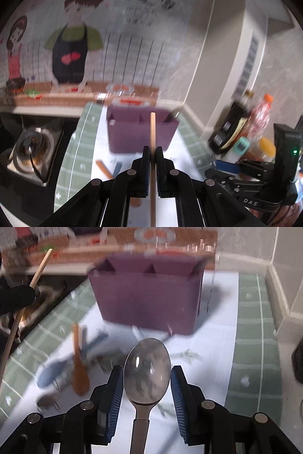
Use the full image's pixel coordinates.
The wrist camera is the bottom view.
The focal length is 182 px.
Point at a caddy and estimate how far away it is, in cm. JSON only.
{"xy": [148, 304], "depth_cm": 27.9}
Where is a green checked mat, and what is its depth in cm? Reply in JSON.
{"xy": [254, 359], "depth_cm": 24.1}
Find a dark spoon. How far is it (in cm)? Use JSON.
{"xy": [48, 402], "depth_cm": 23.7}
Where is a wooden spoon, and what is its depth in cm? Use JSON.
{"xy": [78, 374], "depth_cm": 26.6}
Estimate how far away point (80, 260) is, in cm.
58.7
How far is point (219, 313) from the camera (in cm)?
33.1
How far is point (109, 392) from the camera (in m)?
0.090
